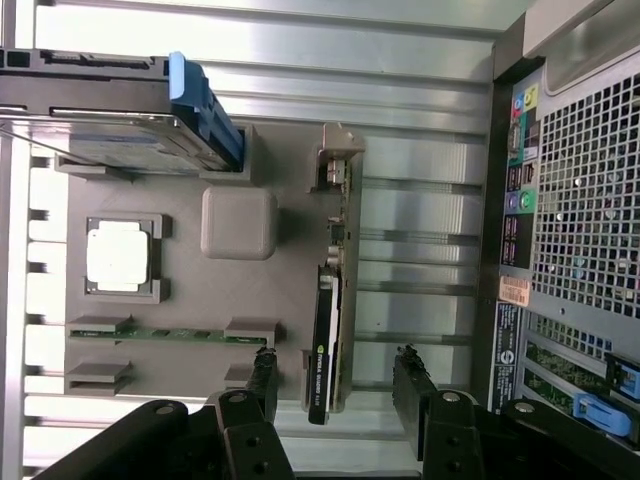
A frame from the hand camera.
Is it more than 63 cm from the camera to point [398, 327]? Return a boolean.
false

Is it more than 40 cm from the camera to the gpu located at [330, 300]? Return a boolean.
false

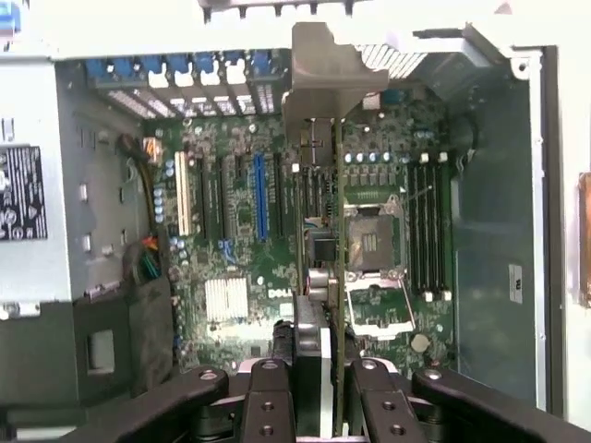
Is it more than 22 cm from the camera to the motherboard located at [230, 222]? Return a boolean.
true

Is it more than 70 cm from the camera to the CPU socket located at [374, 245]? Return a boolean.
false

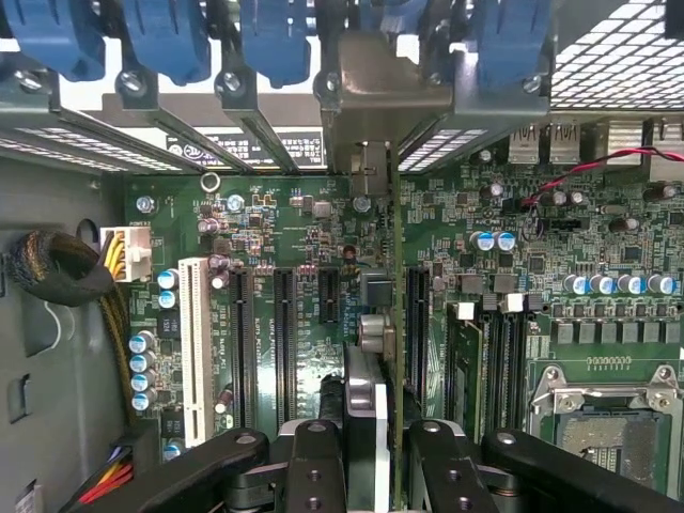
Is it more than 7.5 cm from the camera to point [106, 299]? Return a boolean.
true

Is it more than 30 cm from the camera to the motherboard located at [513, 214]? Return a boolean.
false

